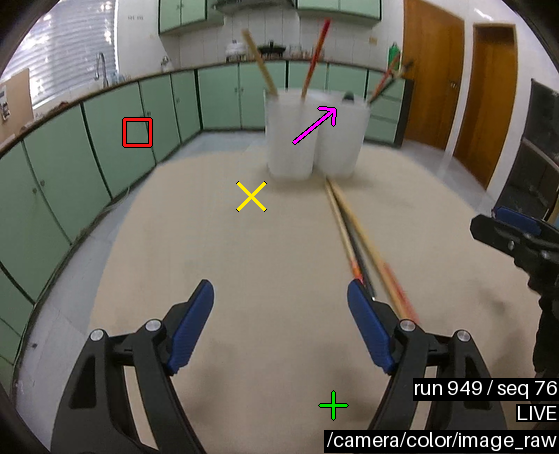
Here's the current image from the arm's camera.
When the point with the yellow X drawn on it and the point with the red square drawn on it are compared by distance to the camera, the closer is the point with the yellow X drawn on it.
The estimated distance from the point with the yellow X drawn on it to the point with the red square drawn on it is 57.6 in.
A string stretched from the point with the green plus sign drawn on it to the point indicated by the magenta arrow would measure 12.0 in.
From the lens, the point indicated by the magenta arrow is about 9.5 in away.
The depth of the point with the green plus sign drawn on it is 4.1 in.
